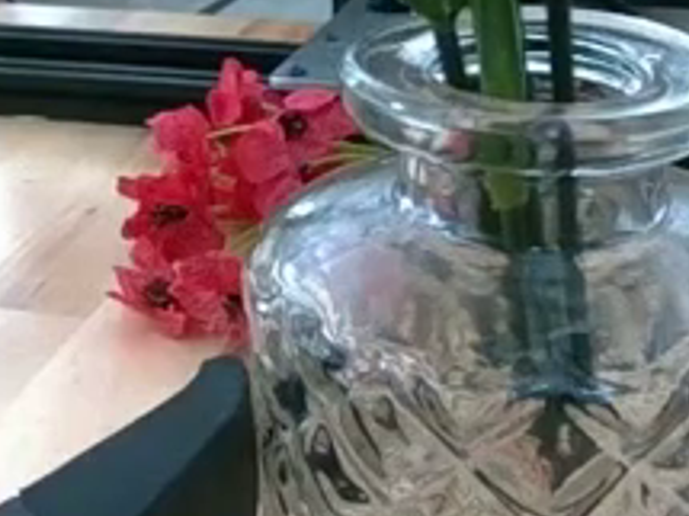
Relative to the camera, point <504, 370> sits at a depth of 8.7 centimetres.
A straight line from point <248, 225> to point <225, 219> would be 0.7 centimetres long.
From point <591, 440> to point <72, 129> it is 39.3 centimetres.
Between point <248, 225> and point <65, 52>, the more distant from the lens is point <65, 52>.
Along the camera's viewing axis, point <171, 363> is 28.8 centimetres out.
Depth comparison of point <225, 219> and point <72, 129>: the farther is point <72, 129>.
